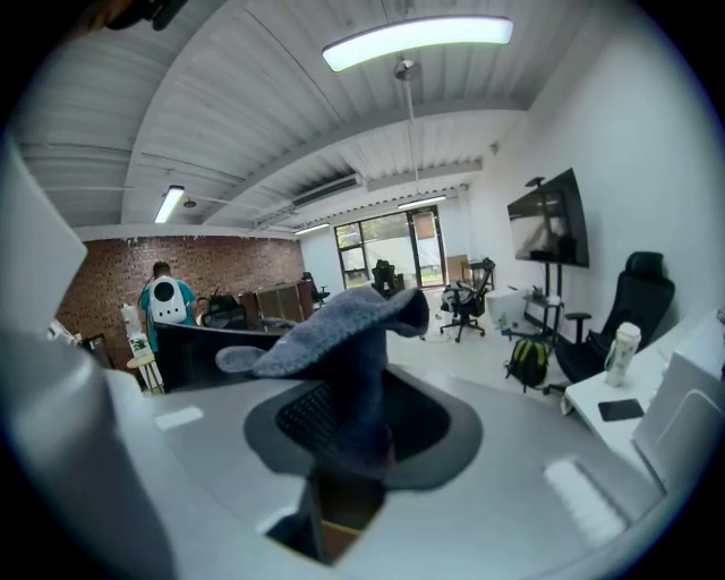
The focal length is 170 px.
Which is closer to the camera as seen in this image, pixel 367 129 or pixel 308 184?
pixel 367 129

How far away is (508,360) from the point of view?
4.480 feet

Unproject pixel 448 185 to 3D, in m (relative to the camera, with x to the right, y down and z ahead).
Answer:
(2.166, -2.548, 3.832)

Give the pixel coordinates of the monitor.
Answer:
[209, 349]

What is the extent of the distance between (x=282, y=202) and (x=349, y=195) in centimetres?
155.6

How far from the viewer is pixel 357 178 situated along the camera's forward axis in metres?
2.633

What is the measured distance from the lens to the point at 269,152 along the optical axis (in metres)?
1.749

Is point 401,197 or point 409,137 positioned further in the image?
point 401,197

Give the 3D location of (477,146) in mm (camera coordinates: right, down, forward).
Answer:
(1919, -2324, 2118)

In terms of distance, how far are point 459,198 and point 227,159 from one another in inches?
197.86

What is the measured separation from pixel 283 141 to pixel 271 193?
145.6 centimetres

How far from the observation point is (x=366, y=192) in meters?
3.102

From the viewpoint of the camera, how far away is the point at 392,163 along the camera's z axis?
269.7 centimetres

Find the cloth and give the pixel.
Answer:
(339,330)

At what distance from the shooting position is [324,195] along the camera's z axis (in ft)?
9.526

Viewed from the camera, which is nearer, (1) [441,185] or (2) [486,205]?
(2) [486,205]

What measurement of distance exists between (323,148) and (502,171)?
108.20 inches

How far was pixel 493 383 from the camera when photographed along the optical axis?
1.177 m

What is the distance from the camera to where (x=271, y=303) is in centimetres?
270.6
